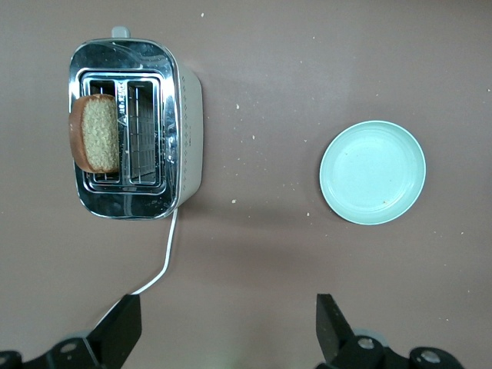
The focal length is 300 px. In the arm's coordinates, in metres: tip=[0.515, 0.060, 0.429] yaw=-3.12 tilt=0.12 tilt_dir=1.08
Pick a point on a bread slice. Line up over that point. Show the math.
Bread slice: pixel (93, 119)
Spot straight below the gripper: (256, 177)
Gap right in the picture ≈ -0.201 m
Gap up in the picture ≈ 0.110 m
Picture right, in the arm's axes = (cos(yaw), sin(yaw)) = (cos(-3.12), sin(-3.12)) = (-1.000, -0.022)
Picture up, in the arm's axes = (-sin(yaw), cos(yaw)) = (0.022, -1.000)
Move = gap right × picture right + gap up × picture up = -0.201 × (-1.000, -0.022) + 0.110 × (0.022, -1.000) = (0.203, -0.106) m
New position = tip + move = (0.515, 0.060) + (0.203, -0.106) = (0.718, -0.046) m
Distance to move = √(0.203² + (-0.106)²) = 0.229 m
Lined up before the move (within 0.02 m)? 0.229 ≥ 0.02, so no
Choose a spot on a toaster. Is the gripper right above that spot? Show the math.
Toaster: pixel (156, 91)
Spot straight below the gripper: (256, 177)
Gap right in the picture ≈ -0.124 m
Gap up in the picture ≈ 0.145 m
Picture right, in the arm's axes = (cos(yaw), sin(yaw)) = (cos(-3.12), sin(-3.12)) = (-1.000, -0.022)
Picture up, in the arm's axes = (-sin(yaw), cos(yaw)) = (0.022, -1.000)
Move = gap right × picture right + gap up × picture up = -0.124 × (-1.000, -0.022) + 0.145 × (0.022, -1.000) = (0.127, -0.142) m
New position = tip + move = (0.515, 0.060) + (0.127, -0.142) = (0.642, -0.082) m
Distance to move = √(0.127² + (-0.142)²) = 0.191 m
Lined up (within 0.02 m)? 0.191 ≥ 0.02, so no
